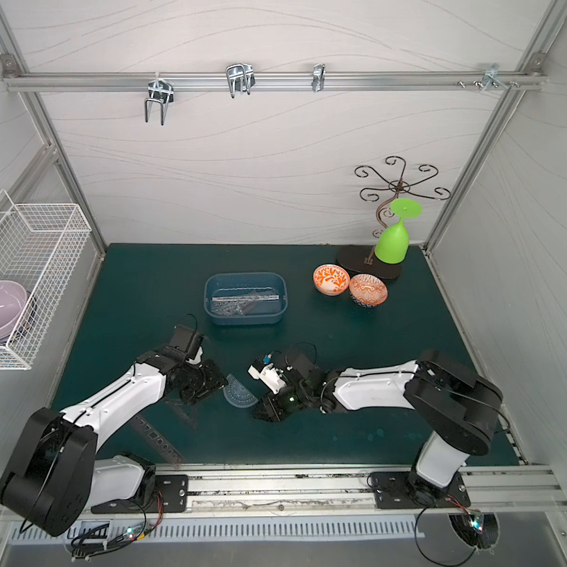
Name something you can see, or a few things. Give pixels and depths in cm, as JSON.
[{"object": "blue plastic storage box", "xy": [230, 298], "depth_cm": 107.8}, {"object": "long thin clear ruler", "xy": [240, 298], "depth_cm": 107.6}, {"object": "small clear triangle ruler", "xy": [190, 412], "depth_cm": 86.8}, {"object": "clear stencil template ruler", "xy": [237, 305], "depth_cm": 106.4}, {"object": "green plastic goblet", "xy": [393, 244], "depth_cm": 92.8}, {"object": "white wire basket", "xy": [21, 255], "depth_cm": 77.4}]
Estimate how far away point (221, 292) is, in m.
1.10
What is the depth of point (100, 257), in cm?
126.1
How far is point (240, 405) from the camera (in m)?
0.88
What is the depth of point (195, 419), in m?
0.86
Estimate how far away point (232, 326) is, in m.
1.02
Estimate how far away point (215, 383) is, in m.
0.77
